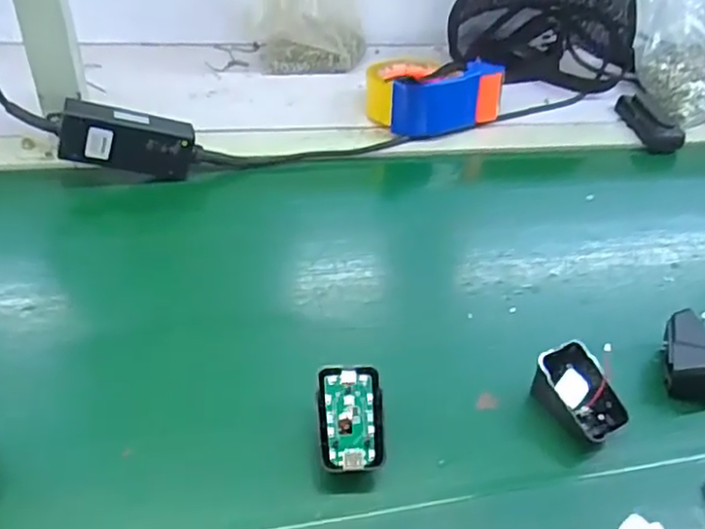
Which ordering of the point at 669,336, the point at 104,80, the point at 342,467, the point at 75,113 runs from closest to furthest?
the point at 342,467 < the point at 669,336 < the point at 75,113 < the point at 104,80

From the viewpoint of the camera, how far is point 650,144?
2.598 feet

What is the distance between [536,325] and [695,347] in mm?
122

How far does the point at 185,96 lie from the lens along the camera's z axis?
0.788 m

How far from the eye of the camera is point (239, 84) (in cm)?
82.8

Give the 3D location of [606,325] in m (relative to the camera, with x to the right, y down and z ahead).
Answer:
(0.219, 0.053, 0.554)

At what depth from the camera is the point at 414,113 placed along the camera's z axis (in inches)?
29.31

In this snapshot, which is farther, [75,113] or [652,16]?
[652,16]

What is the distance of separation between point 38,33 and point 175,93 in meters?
0.215

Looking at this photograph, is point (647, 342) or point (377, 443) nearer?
point (377, 443)

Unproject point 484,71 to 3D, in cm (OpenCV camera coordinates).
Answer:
(15.3, -22.2, 74.5)

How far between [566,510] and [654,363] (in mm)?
170

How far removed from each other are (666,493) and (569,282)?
0.693 feet

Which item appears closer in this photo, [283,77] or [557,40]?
[283,77]

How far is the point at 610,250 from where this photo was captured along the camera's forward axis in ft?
2.074

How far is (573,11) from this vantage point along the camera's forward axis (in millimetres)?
919

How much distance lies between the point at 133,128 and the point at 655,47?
698mm

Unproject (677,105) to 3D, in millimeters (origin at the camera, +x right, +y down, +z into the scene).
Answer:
(425, -208, 836)

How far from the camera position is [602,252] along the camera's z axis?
62.8cm

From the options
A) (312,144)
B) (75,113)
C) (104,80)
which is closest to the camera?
(75,113)

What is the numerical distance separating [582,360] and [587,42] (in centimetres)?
63.2

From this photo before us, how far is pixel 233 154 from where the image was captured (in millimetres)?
672

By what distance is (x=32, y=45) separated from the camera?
586 millimetres
